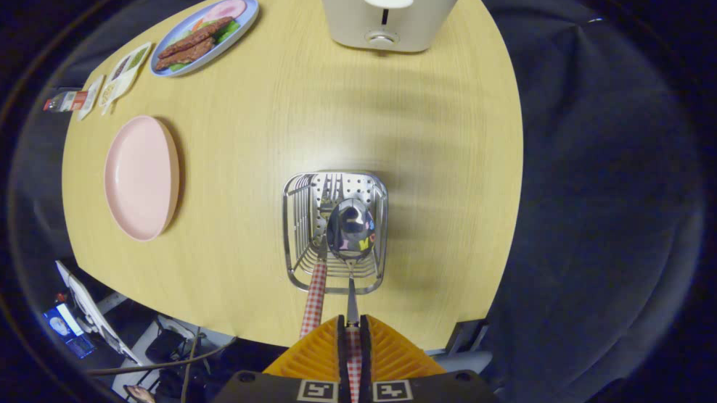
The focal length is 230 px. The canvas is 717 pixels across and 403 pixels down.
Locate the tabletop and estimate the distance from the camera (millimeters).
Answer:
(296,111), 252 millimeters

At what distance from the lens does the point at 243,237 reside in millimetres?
269

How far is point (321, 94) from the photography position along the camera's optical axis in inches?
9.85

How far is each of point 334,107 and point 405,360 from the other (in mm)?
275

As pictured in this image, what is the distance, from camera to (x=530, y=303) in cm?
61.4

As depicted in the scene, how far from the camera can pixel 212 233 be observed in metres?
0.268

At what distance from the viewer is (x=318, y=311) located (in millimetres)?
135

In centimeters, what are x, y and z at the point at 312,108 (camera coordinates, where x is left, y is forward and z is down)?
(5.4, 25.2, -12.7)

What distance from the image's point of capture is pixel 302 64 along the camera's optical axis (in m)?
0.243

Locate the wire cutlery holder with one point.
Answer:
(308,226)

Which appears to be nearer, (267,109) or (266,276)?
(267,109)

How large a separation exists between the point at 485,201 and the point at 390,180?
0.128 metres

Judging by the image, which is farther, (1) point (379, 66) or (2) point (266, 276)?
(2) point (266, 276)

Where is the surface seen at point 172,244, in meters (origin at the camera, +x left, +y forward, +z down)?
(0.291, 0.271, 0.070)

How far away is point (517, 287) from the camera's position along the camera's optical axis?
2.320 ft

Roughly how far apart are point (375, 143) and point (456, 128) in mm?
103

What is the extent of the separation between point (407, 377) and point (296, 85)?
32.0 cm

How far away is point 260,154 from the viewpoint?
257 mm
